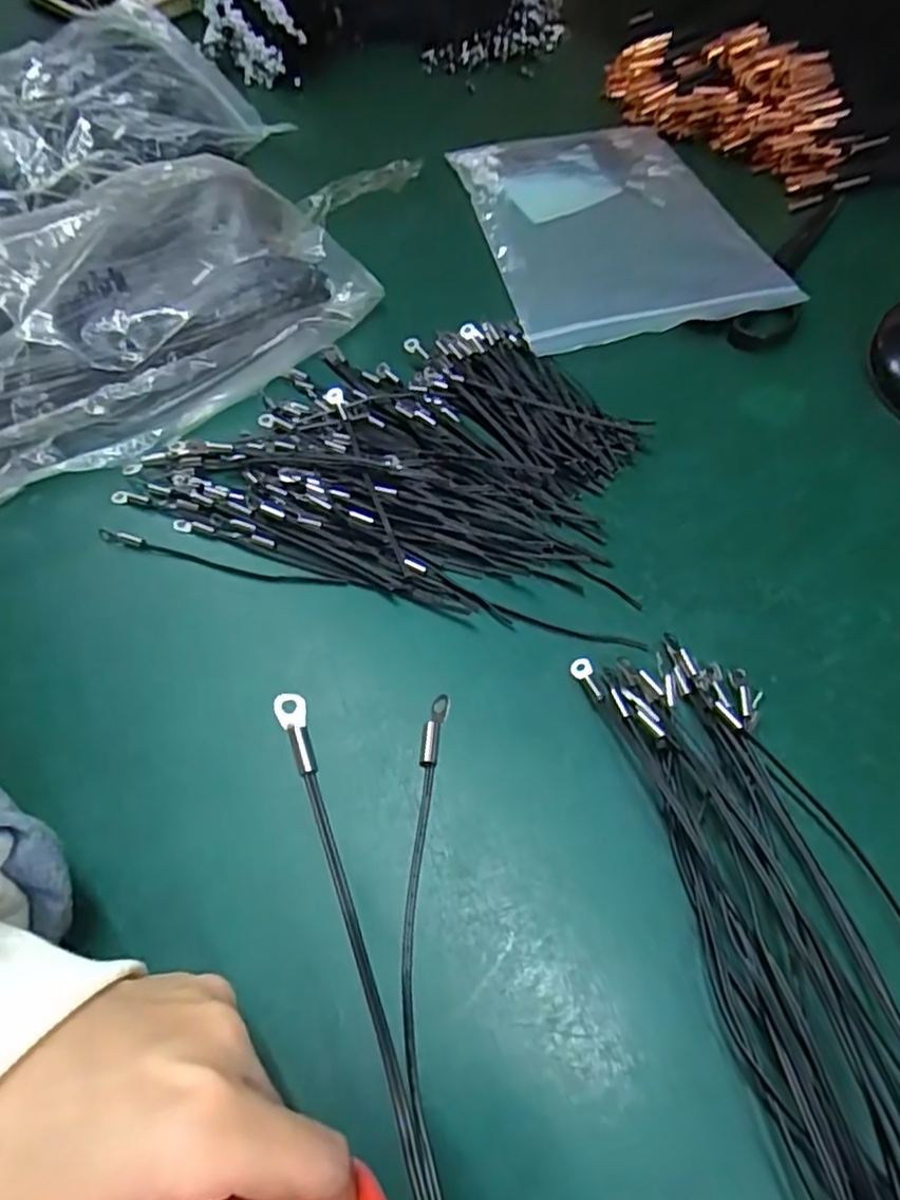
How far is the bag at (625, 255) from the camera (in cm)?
45.8
